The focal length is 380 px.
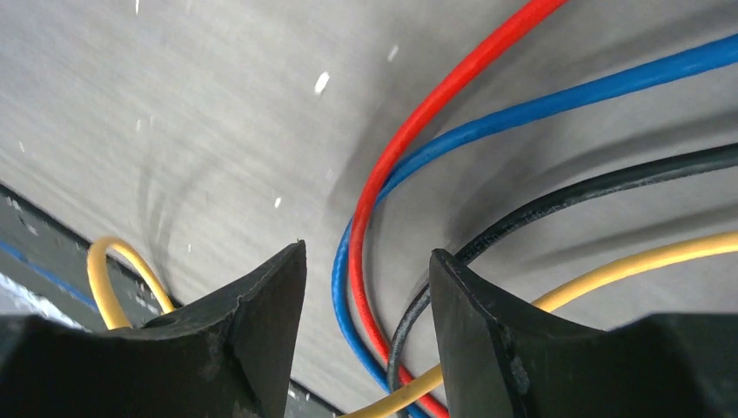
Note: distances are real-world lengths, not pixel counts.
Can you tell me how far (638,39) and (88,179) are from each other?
266 millimetres

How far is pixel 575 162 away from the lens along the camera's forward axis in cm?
12.3

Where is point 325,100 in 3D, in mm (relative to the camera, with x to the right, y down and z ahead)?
(-17, -41, 142)

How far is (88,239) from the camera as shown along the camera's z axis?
0.256m

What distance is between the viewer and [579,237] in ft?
0.448

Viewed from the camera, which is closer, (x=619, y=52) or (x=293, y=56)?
(x=619, y=52)

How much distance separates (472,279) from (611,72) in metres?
0.072

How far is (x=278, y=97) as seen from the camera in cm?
14.8

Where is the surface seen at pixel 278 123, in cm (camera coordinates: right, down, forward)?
(-3.8, -3.6, 15.4)

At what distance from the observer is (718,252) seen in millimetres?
118

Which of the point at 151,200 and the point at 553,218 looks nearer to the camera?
the point at 553,218

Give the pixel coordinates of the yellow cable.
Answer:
[627, 266]

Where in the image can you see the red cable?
(417, 123)

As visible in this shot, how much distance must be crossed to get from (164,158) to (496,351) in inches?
7.13

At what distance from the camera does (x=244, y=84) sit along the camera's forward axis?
14.9 centimetres

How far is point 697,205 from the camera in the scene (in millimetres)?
118

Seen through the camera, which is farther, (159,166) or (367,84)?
(159,166)

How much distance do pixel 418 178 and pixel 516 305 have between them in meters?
0.071

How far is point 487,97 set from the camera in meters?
0.122
